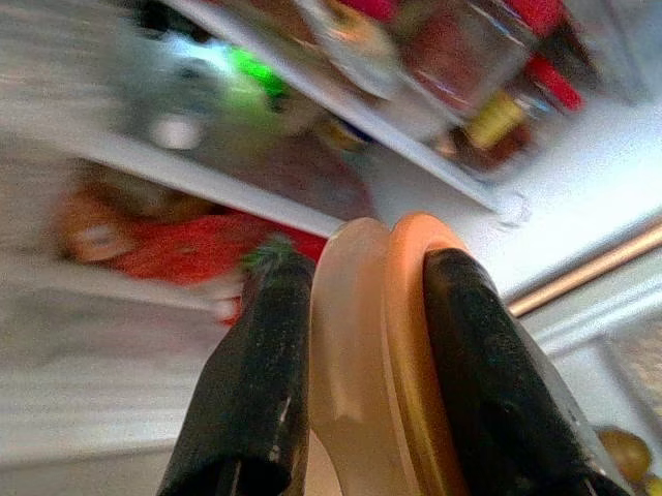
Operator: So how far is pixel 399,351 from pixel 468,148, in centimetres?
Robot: 51.3 cm
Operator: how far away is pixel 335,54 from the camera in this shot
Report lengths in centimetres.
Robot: 30.8 cm
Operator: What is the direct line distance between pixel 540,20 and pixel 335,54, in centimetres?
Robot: 20.4 cm
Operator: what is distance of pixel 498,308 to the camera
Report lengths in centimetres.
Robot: 6.9 cm
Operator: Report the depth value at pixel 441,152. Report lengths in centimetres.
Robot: 50.1 cm
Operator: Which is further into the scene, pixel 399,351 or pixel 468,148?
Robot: pixel 468,148
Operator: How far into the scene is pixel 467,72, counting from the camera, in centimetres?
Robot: 40.2 cm
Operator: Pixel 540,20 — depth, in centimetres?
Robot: 37.3 cm
